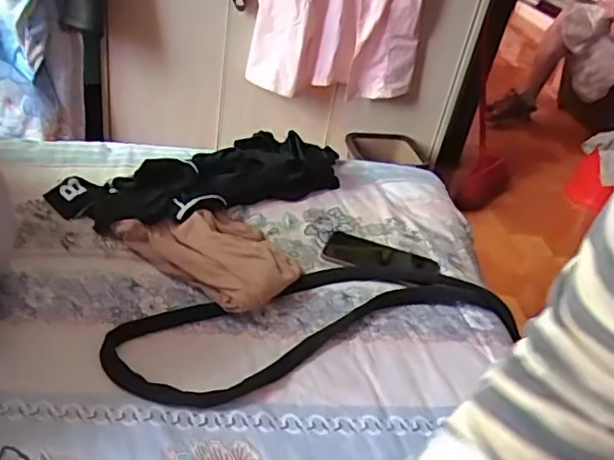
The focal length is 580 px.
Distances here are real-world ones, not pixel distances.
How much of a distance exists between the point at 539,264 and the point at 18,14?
1779 mm

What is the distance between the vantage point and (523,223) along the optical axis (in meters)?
2.137

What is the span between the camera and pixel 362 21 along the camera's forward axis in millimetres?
1647

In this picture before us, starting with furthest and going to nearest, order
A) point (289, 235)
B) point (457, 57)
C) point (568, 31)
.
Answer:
point (568, 31), point (457, 57), point (289, 235)

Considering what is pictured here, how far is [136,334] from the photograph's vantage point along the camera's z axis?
67.3 cm

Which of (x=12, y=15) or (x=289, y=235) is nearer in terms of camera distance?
(x=289, y=235)

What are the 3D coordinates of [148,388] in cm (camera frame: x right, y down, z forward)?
(-17.2, 17.3, 60.8)

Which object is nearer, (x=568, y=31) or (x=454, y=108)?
(x=454, y=108)

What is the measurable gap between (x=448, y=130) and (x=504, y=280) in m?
0.534

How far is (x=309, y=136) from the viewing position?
184.8 centimetres

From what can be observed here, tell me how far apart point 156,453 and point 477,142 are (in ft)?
6.404

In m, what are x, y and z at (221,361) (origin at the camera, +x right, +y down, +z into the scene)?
(-0.102, 0.156, 0.675)

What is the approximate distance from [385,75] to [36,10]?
3.238 ft

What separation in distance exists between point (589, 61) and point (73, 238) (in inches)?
88.53

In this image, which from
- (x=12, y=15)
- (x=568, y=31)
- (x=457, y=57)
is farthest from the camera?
(x=568, y=31)

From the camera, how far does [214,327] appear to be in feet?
2.374

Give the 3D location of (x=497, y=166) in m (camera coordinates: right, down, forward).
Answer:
(0.651, -0.219, 2.186)

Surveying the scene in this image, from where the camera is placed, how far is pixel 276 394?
65.8 cm

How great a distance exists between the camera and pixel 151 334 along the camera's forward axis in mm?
679

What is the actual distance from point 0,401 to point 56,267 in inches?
8.90

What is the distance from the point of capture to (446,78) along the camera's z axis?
1837 millimetres

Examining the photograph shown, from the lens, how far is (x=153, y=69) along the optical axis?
6.320ft

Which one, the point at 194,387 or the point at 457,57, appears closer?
the point at 194,387
